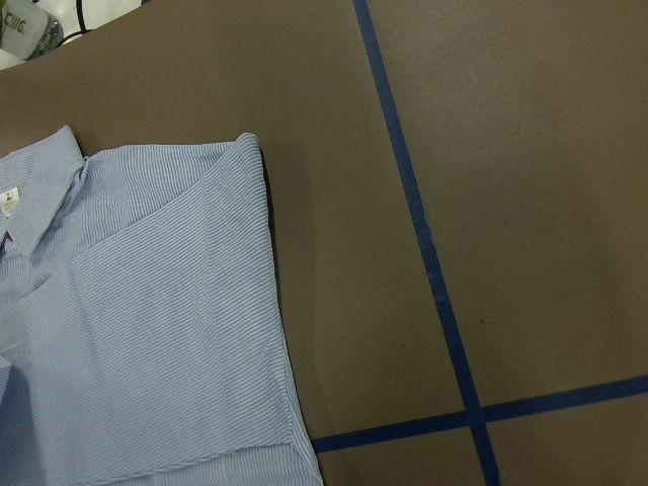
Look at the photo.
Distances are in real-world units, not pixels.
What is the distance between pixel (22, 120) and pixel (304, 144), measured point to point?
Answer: ~29.6 centimeters
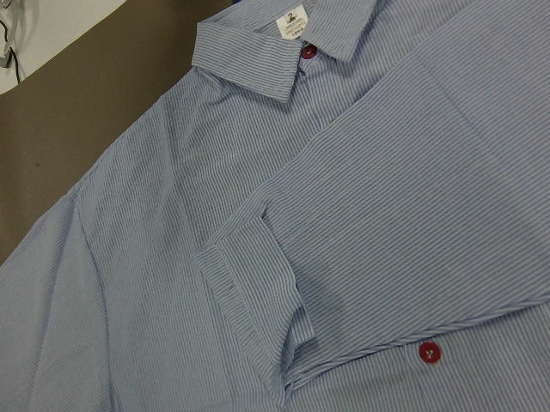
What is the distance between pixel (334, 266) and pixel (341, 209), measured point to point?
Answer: ~4.1 centimeters
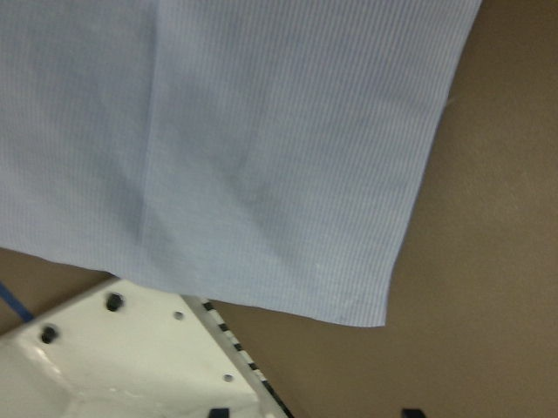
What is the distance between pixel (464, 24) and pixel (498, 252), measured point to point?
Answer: ~12.1 centimeters
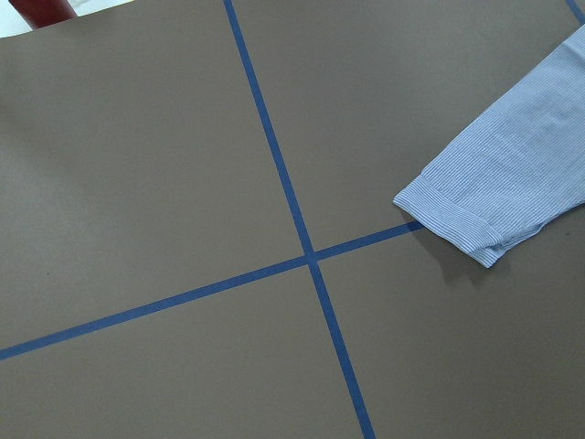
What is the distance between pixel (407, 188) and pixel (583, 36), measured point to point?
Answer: ~29.3 centimeters
